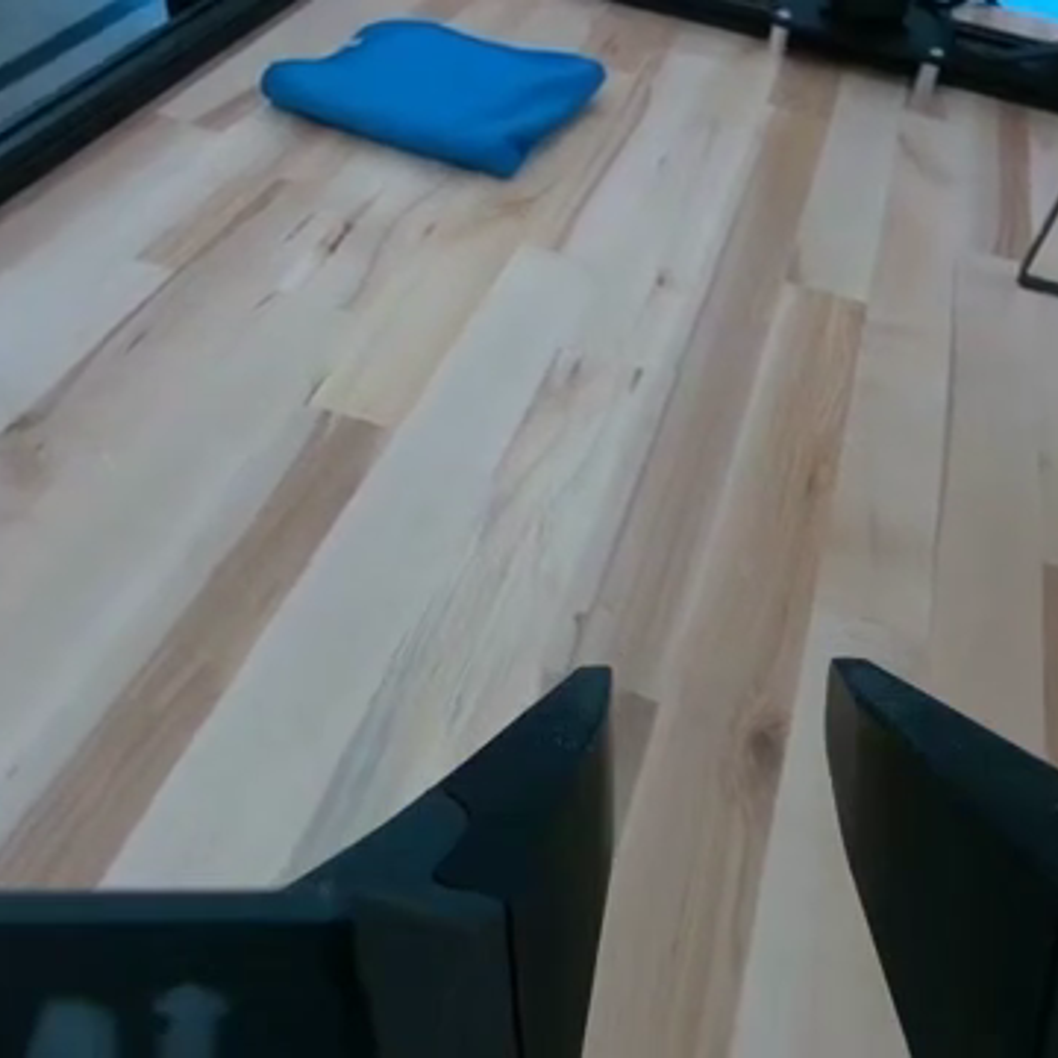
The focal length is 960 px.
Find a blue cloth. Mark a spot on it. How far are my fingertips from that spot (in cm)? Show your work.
Where the fingertips would meet: at (717, 705), depth ≈ 11.0 cm
Blue cloth: at (459, 98), depth ≈ 53.7 cm
Ahead = object depth − fingertip depth = 53.7 − 11.0 = 42.7 cm
Right of the fingertips ≈ -10.6 cm
Down from the fingertips ≈ -26.8 cm
Distance = √(ahead² + right² + down²) = √(42.7² + (-10.6)² + (-26.8)²) = 51.5 cm
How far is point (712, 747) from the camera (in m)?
0.311
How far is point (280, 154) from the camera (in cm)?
50.0
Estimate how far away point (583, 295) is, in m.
0.458
